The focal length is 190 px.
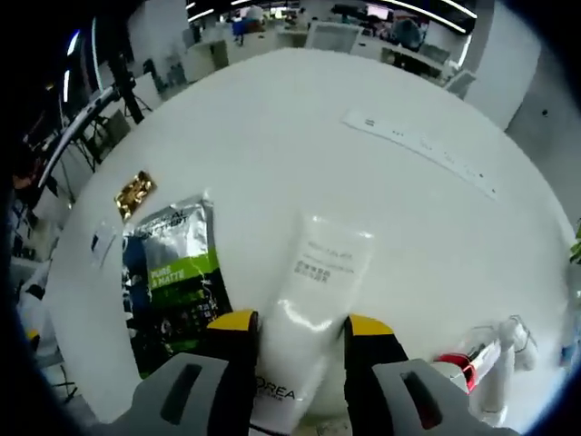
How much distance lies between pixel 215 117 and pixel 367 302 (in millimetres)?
312

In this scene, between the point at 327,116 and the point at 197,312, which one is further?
the point at 327,116

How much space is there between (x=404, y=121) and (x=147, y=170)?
0.395 meters

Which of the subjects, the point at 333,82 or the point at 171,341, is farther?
the point at 333,82

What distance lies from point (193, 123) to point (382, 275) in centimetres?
33.0

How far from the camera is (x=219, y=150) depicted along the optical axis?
0.201 meters

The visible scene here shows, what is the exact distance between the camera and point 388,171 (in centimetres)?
18.5

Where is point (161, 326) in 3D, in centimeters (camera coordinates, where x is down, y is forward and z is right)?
(8.0, 10.8, -11.3)

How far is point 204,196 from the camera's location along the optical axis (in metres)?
0.167

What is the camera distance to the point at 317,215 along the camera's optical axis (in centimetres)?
15.9

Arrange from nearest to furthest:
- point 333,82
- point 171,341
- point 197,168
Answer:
1. point 171,341
2. point 197,168
3. point 333,82

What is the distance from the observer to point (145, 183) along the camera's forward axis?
0.180m

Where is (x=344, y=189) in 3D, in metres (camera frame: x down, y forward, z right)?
(-0.035, 0.172, 0.039)

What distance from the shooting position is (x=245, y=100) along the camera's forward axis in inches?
10.48

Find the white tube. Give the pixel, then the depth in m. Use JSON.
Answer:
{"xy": [313, 299], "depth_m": 0.124}

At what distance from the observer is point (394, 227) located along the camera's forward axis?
154 millimetres

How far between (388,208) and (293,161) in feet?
0.344

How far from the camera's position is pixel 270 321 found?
0.113 meters
